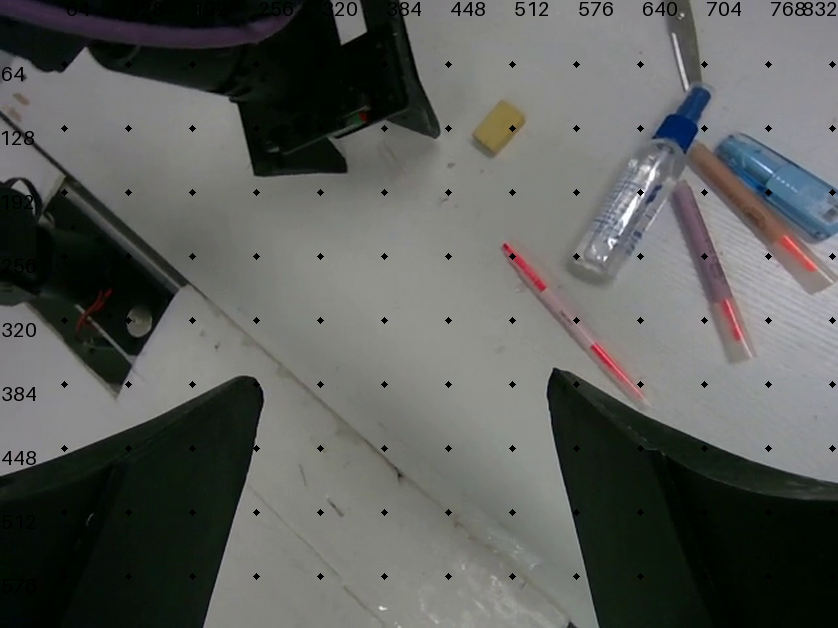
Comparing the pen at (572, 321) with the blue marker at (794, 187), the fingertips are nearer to the pen.
